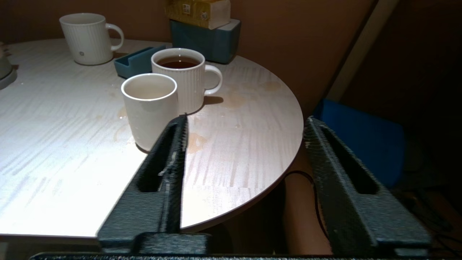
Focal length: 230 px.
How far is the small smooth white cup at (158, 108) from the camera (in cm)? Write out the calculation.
Actual size ~ 6.9 cm
Opposite edges: (127, 116), (177, 104)
Apparent size = sqrt((177 - 127)**2 + (116 - 104)**2) = 51 px
Distance = focal length * actual size / apparent size = 230 * 6.9 / 51 = 31.1 cm
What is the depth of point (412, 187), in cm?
72.5
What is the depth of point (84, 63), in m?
0.551
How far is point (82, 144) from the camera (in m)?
0.365
